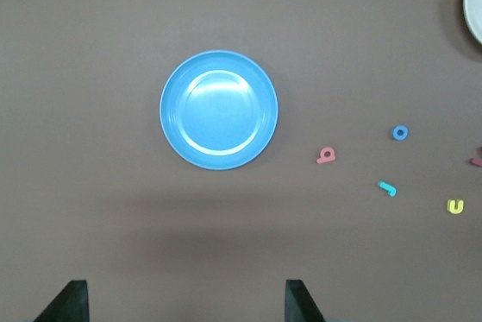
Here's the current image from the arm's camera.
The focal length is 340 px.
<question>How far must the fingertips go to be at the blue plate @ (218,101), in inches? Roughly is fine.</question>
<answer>17</answer>
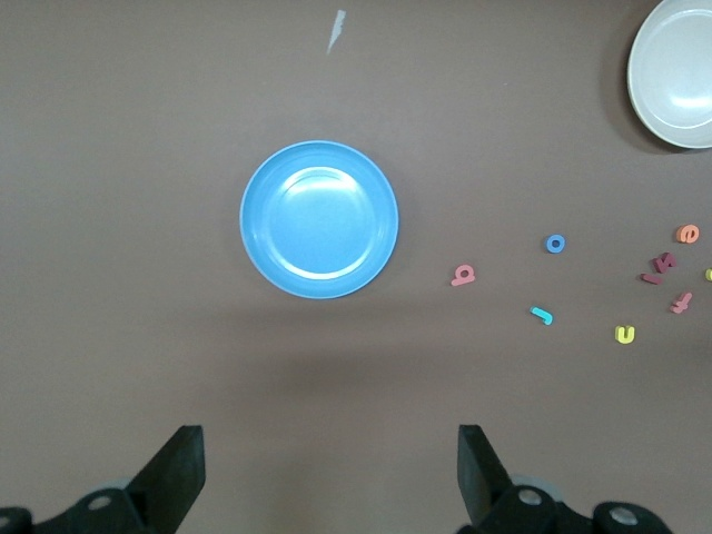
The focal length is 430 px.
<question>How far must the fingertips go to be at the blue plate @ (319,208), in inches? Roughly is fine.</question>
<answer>17</answer>
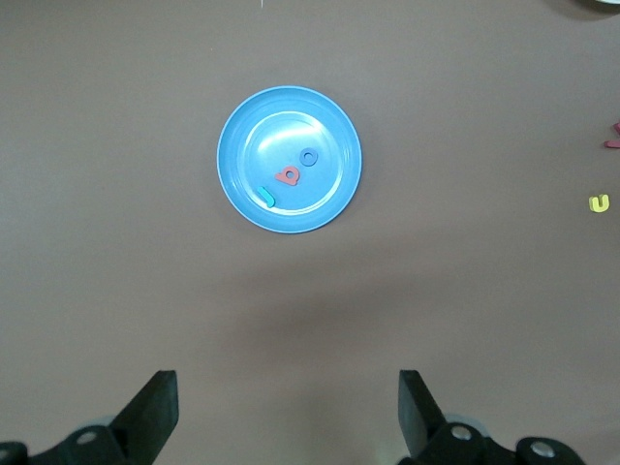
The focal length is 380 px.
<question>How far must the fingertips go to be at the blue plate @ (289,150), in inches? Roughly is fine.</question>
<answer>16</answer>
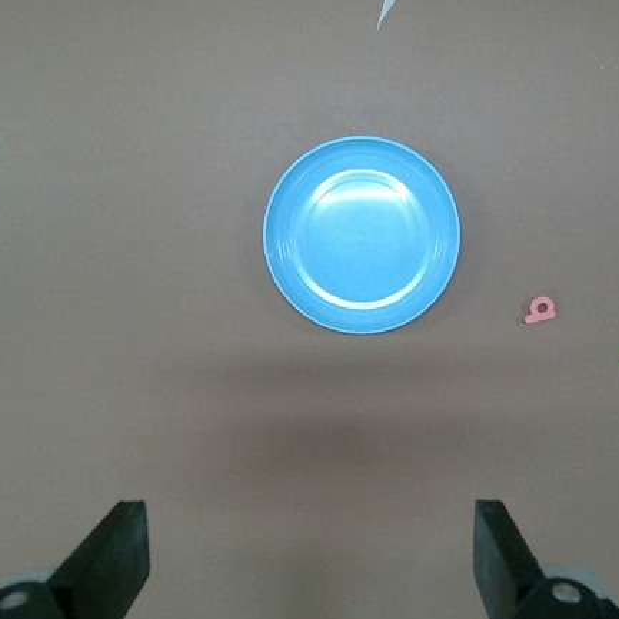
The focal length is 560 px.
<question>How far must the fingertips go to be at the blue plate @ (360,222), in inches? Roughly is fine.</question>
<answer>17</answer>
